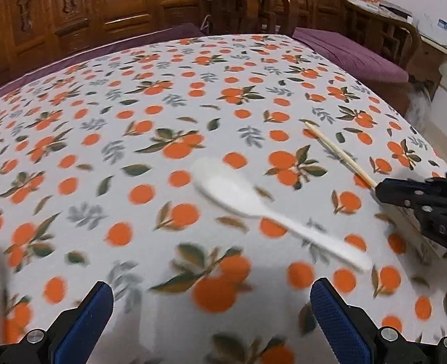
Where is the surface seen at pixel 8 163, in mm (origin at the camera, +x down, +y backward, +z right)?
(-34, -234, -270)

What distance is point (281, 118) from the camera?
0.281 m

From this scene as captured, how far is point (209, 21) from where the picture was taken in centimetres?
85.3

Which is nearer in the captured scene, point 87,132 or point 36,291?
point 36,291

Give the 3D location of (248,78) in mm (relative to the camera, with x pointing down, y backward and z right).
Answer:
(-155, -353, 38)

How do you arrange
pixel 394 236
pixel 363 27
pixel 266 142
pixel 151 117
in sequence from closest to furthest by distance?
pixel 394 236, pixel 266 142, pixel 151 117, pixel 363 27

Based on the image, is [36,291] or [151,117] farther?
[151,117]

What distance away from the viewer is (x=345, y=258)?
0.162m

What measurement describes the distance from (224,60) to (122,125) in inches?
8.97

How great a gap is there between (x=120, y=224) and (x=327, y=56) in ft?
2.704

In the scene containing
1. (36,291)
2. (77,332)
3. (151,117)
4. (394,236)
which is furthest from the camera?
(151,117)

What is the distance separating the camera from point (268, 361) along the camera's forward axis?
0.390 feet

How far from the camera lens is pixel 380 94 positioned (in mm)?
821

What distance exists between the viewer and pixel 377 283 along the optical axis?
0.151 m

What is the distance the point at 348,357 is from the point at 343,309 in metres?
0.020

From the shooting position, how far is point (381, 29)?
0.887 meters

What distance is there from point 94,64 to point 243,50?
11.70 inches

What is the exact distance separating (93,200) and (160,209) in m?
0.063

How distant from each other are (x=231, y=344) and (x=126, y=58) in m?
0.499

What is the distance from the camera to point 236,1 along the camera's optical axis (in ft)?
1.988

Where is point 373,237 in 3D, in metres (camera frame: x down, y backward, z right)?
(0.042, -0.177, 0.123)

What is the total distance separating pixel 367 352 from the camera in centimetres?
5.7

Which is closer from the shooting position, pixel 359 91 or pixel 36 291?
pixel 36 291
